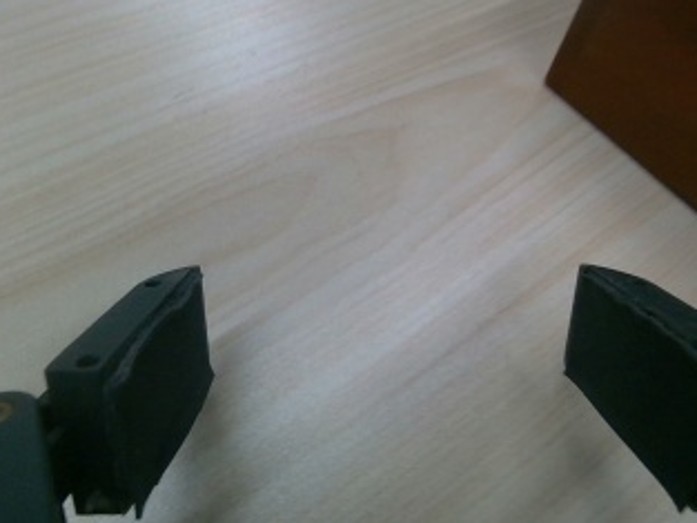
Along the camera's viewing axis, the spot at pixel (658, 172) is 5.7 in out.
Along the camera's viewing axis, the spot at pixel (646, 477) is 4.2 in out.
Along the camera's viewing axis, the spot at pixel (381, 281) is 4.9 in out.
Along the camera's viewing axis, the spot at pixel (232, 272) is 4.9 in out.
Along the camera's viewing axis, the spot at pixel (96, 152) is 5.5 in out.
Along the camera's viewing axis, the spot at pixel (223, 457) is 4.0 in out.
